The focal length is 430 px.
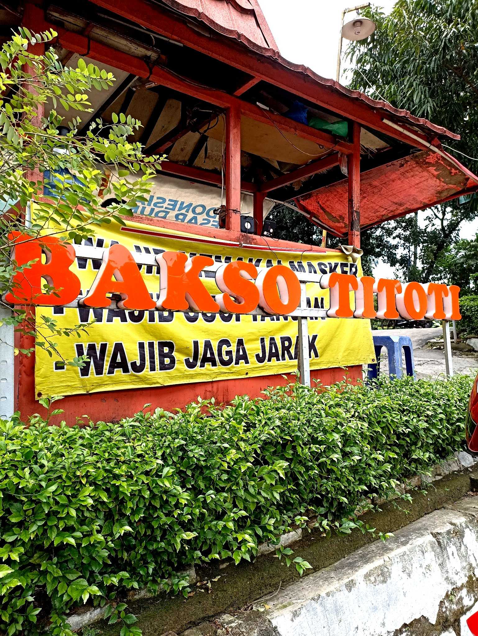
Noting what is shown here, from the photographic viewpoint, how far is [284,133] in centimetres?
564

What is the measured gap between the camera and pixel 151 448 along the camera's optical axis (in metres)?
2.16

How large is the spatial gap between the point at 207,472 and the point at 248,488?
24cm

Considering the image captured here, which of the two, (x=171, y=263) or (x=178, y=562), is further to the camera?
(x=171, y=263)

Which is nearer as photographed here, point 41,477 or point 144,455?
point 41,477

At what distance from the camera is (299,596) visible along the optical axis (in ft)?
6.97

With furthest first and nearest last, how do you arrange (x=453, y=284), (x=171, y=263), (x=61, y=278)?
(x=453, y=284), (x=171, y=263), (x=61, y=278)

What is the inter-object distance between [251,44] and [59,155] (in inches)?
104

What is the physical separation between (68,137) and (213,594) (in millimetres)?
2196

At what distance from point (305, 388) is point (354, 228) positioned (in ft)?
9.89

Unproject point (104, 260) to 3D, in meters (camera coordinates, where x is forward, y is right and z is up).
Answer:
(2.93, -0.91, 0.39)

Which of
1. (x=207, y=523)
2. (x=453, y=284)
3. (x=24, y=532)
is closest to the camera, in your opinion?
(x=24, y=532)

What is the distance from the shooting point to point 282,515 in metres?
2.36

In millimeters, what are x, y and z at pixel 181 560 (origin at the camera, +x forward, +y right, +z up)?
(1983, -263, -1113)

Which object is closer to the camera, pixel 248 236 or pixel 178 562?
pixel 178 562

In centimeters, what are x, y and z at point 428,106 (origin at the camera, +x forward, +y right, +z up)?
(1106, 484, 542)

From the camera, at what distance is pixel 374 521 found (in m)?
2.79

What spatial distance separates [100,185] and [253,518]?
1.82 metres

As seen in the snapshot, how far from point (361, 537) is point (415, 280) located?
17827 mm

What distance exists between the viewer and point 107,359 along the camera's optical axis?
355 cm

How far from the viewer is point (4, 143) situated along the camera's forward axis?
1.84m

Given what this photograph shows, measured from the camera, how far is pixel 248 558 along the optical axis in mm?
2010

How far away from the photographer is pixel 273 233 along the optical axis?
21.5ft
